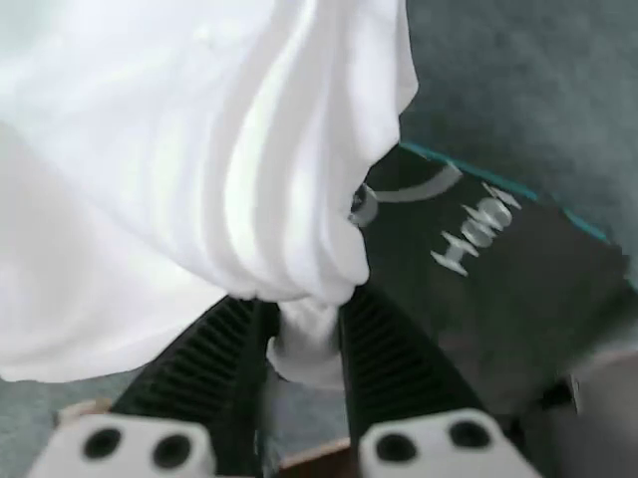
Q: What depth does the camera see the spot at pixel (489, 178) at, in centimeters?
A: about 27.5 cm
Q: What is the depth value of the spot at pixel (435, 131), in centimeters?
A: about 26.7 cm
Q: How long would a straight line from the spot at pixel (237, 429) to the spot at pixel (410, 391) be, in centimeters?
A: about 3.4 cm
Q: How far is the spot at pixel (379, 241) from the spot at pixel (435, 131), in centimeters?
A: about 7.8 cm
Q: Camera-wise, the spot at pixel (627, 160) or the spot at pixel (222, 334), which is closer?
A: the spot at pixel (222, 334)
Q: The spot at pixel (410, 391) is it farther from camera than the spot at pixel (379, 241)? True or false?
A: false
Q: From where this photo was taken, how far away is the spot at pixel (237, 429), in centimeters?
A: about 8.7 cm
